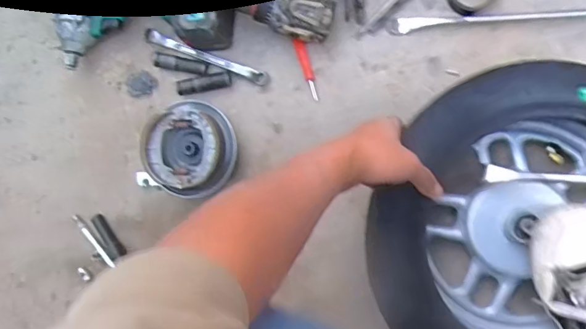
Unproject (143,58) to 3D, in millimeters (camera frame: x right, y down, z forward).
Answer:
(-207, -147, 662)

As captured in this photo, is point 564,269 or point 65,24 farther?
point 65,24

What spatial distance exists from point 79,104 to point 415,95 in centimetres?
46.3

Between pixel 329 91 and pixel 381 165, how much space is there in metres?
0.223

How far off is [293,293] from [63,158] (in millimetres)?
373

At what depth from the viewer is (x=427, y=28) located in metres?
0.609

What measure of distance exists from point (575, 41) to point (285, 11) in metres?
0.359

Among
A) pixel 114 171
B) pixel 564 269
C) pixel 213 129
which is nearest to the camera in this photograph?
pixel 564 269

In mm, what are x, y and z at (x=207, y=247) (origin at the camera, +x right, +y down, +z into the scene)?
(-45, 43, 250)

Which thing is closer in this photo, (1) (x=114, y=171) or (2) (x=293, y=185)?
(2) (x=293, y=185)

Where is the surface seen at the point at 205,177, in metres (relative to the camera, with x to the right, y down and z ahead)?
(-0.109, 0.016, 0.594)

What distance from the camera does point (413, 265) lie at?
0.490 m

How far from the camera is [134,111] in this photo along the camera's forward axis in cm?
66.5

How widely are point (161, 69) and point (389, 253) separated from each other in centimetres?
38.8

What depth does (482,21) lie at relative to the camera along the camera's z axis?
0.599 m

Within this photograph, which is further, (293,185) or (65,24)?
(65,24)

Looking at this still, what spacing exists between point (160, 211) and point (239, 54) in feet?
0.778

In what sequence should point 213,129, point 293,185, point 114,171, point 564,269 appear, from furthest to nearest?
point 114,171 → point 213,129 → point 564,269 → point 293,185

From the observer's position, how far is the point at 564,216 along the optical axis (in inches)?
18.77

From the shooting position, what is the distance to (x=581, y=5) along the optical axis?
598 mm

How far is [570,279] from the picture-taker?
46.8 centimetres

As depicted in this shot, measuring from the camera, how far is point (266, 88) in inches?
24.91

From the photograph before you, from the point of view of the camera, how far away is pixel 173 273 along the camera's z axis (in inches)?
8.72
